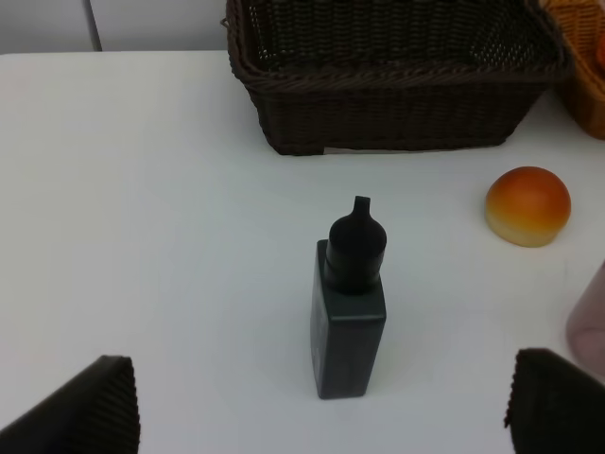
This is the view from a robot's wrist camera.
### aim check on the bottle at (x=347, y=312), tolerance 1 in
no

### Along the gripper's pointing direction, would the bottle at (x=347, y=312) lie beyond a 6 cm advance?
yes

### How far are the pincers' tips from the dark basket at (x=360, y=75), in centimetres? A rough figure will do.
36 cm.

